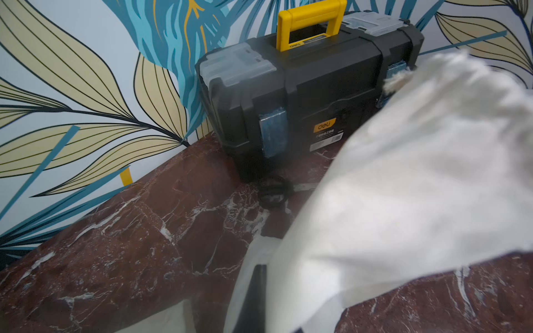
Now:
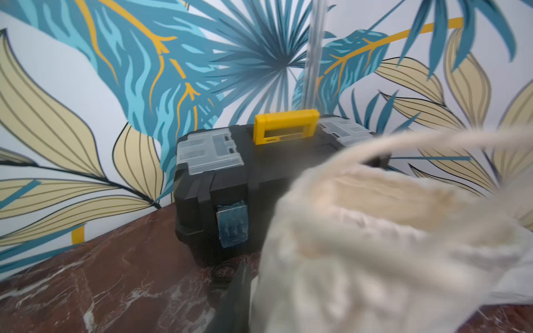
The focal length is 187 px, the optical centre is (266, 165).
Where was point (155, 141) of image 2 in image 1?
[171, 73]
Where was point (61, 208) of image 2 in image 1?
[105, 152]
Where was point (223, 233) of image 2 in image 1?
[266, 142]
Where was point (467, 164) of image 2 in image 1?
[502, 40]
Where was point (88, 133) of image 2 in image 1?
[106, 70]
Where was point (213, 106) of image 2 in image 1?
[219, 25]
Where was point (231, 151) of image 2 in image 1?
[258, 60]
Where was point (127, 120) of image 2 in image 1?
[138, 49]
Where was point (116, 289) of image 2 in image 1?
[178, 210]
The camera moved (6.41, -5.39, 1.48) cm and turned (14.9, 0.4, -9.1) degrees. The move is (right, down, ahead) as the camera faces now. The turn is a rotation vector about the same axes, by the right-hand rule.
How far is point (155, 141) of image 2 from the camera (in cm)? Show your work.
In image 1: (171, 73)
Lens distortion: small, but non-square pixels can throw off triangulation
Estimated depth ≈ 41.0 cm
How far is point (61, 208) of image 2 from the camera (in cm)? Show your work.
In image 1: (105, 152)
Lens distortion: small
Corrected for the turn = (105, 152) rotated by (-14.9, -0.4, 9.1) degrees = (103, 175)
Disparity in x = 103 - 61 = 42 px
Pixels from centre = 103 - 266 = -163 px
Depth = (focal length * move right - pixels from centre * move ahead) / disparity = (187 * 6.41 - (-163) * 1.48) / 42 = (1198.67 - (-241.24)) / 42 = 1439.91 / 42 = 34.3 cm
